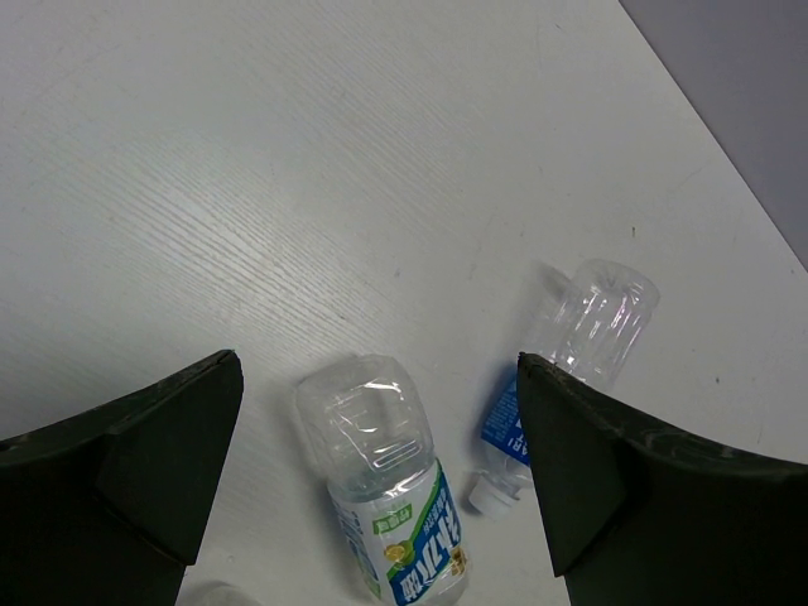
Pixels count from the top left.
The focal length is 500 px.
would 6.9 cm of forward travel leave the gripper short of the bottle at pixel column 360, row 409
Reply YES or NO.
NO
Test item: indicate whether the bottle at pixel column 360, row 409 is located left or right of the gripper.
The lateral correction needed for the bottle at pixel column 360, row 409 is to the left.
what sideways move puts the gripper in line with the green-and-white label at pixel column 402, row 535?
For the fingers to line up with the green-and-white label at pixel column 402, row 535, the hand should shift 1 cm to the right.
Compute the distance between the fingertips and the blue label at pixel column 436, row 535.
The Euclidean distance from the gripper fingertips to the blue label at pixel column 436, row 535 is 18 cm.
